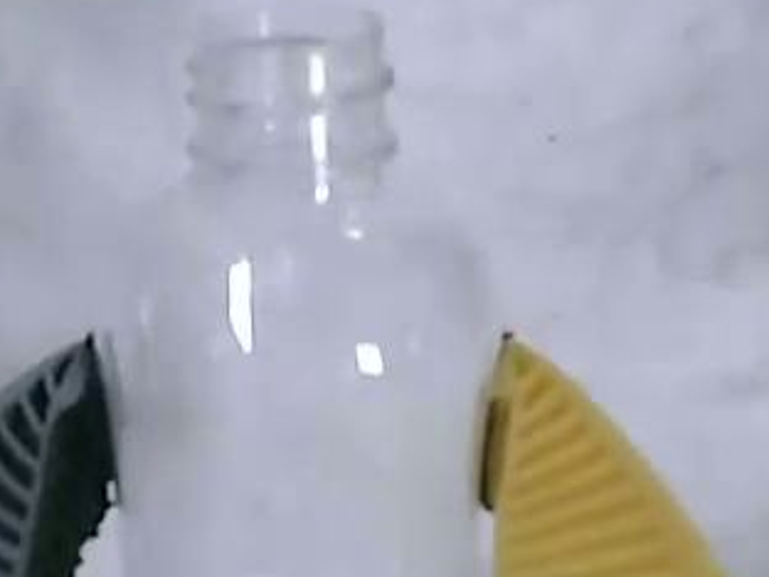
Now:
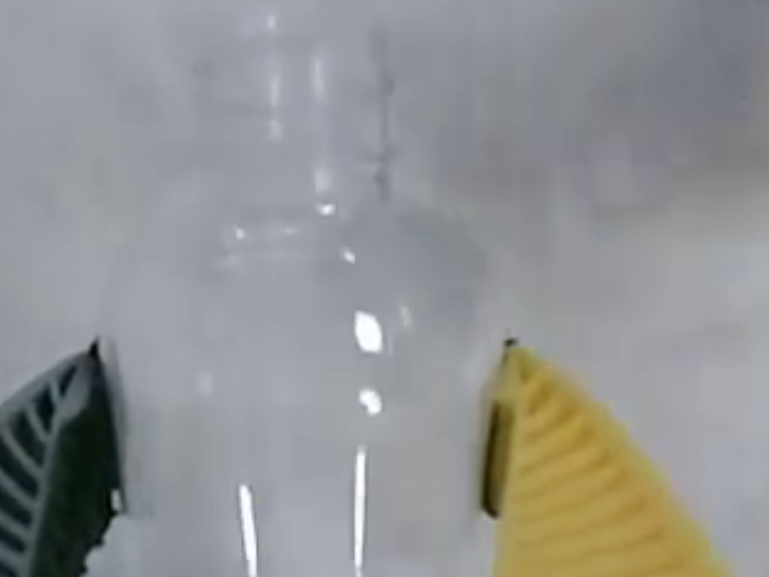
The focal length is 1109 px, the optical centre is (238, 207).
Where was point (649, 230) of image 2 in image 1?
[727, 285]
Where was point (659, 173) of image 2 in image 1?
[746, 234]
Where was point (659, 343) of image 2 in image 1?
[718, 383]
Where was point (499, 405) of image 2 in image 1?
on the gripper
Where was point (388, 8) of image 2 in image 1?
[490, 70]
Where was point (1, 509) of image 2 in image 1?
on the gripper
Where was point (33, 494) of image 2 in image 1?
on the gripper
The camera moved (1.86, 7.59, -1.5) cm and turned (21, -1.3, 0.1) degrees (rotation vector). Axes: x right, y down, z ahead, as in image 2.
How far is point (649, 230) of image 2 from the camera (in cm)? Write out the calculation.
Match in image 1: (727, 285)
Lens distortion: small
With the camera's turn undone = (727, 285) rotated by (-21, 1.3, -0.1) degrees = (810, 727)
Parallax in y = 727 - 230 = 497 px
Pixels from centre = 727 - 207 = 520 px
Depth = (focal length * move down - pixels from centre * move ahead) / parallax = (1109 * 7.59 - 520 * (-1.5)) / 497 = (8417.31 - (-780)) / 497 = 9197.31 / 497 = 18.5 cm
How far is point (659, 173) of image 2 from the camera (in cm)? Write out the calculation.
Match in image 1: (746, 234)
Lens distortion: small
With the camera's turn undone = (746, 234) rotated by (-21, 1.3, -0.1) degrees = (821, 666)
Parallax in y = 666 - 173 = 493 px
Pixels from centre = 666 - 207 = 459 px
Depth = (focal length * move down - pixels from centre * move ahead) / parallax = (1109 * 7.59 - 459 * (-1.5)) / 493 = (8417.31 - (-688.5)) / 493 = 9105.81 / 493 = 18.5 cm
